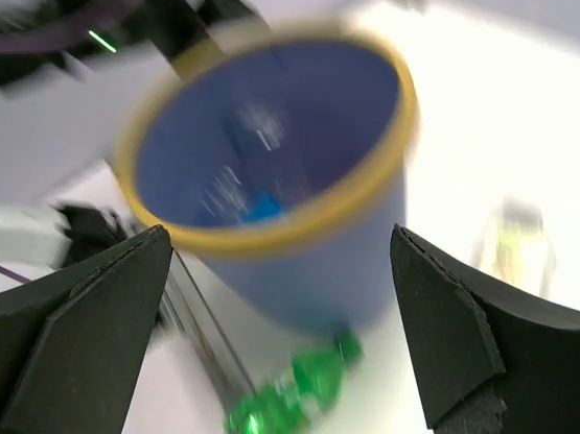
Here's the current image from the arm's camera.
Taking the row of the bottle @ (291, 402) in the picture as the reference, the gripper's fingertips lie above it.
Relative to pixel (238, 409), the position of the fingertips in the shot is higher.
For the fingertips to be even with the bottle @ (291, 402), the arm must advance 0.8 centimetres.
